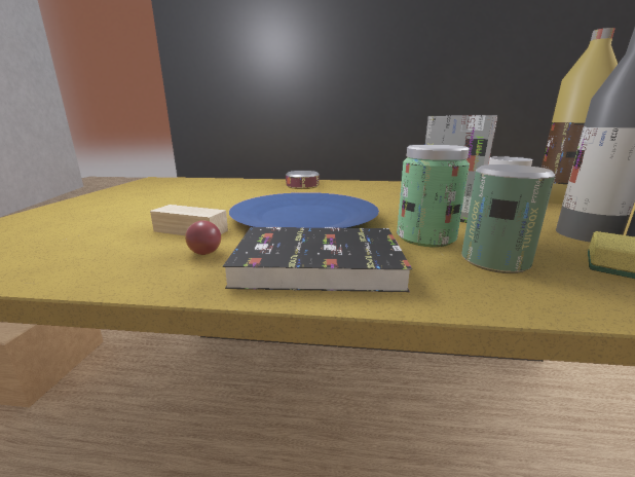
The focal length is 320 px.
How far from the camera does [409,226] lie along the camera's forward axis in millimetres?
435

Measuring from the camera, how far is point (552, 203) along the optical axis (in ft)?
2.194

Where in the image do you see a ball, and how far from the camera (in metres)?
(202, 237), 0.382 metres

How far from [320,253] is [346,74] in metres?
0.836

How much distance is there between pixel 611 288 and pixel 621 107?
23.5 cm

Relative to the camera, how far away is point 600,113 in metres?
0.420

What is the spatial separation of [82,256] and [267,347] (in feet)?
3.387

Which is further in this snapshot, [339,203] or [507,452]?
[507,452]

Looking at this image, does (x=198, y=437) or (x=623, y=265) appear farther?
(x=198, y=437)

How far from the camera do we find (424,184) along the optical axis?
1.332 feet

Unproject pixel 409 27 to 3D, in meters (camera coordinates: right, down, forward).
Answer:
(0.265, -0.609, 0.940)

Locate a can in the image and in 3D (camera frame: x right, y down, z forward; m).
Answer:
(302, 179), at (-0.037, -0.144, 0.788)

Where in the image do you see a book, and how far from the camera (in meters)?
[318, 260], 0.329 meters

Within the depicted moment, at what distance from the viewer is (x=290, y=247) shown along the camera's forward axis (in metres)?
0.363

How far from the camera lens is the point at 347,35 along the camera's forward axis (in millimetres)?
961

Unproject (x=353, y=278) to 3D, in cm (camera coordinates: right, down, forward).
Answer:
(3.6, 3.9, 31.7)

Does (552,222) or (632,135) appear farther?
(552,222)

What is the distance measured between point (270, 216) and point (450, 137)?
0.319 m

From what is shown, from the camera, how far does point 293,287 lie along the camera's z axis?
1.058 ft

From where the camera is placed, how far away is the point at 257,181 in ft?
2.965
